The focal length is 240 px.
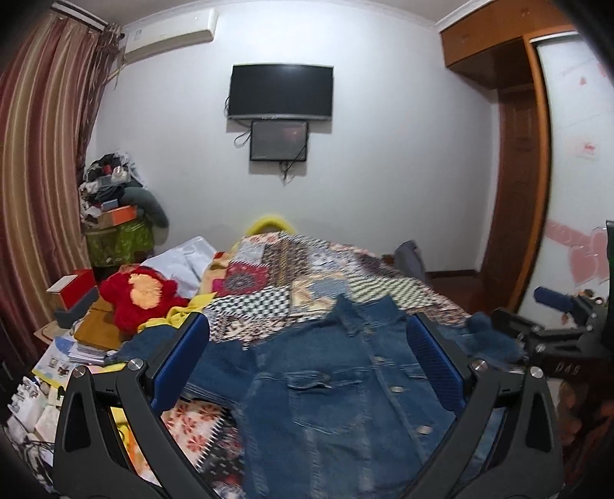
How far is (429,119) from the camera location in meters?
1.579

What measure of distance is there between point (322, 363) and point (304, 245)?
0.646m

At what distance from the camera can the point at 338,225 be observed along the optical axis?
5.996 feet

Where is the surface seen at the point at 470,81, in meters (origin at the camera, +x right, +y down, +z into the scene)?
(1.589, -1.608, 1.446)

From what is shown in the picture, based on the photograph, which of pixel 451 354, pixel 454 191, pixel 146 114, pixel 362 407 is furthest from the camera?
pixel 454 191

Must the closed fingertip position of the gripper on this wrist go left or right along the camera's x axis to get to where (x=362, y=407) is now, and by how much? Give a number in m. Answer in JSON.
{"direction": "right", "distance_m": 0.084}

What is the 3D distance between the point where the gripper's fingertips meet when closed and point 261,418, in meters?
0.287

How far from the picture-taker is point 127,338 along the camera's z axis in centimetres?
50.5

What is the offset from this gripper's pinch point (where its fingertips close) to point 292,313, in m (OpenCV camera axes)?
(-0.038, 0.136, 0.457)

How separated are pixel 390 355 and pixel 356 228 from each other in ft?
4.824

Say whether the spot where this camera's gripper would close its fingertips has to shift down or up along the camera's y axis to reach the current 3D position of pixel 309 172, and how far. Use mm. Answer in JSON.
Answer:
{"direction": "up", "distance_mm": 579}

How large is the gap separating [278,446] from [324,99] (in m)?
1.789

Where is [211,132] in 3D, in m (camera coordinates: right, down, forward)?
(-0.713, -0.846, 1.491)

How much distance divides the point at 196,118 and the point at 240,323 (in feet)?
5.212

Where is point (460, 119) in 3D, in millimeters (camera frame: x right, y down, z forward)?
(1395, -1161, 1582)

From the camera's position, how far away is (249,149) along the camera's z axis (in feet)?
5.163

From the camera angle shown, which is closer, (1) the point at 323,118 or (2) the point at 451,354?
(2) the point at 451,354

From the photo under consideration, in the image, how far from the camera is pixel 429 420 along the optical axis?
0.746 ft

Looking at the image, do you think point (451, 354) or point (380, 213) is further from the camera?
point (380, 213)

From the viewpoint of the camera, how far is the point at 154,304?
603mm

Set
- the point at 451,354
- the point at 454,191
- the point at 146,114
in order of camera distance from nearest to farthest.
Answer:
the point at 451,354 < the point at 146,114 < the point at 454,191

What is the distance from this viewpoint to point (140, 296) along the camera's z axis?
0.580 m

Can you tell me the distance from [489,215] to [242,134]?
2420mm

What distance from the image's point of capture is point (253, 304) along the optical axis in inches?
24.90

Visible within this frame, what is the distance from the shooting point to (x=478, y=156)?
67.32 inches

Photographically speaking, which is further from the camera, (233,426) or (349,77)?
(349,77)

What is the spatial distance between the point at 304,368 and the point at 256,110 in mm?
1593
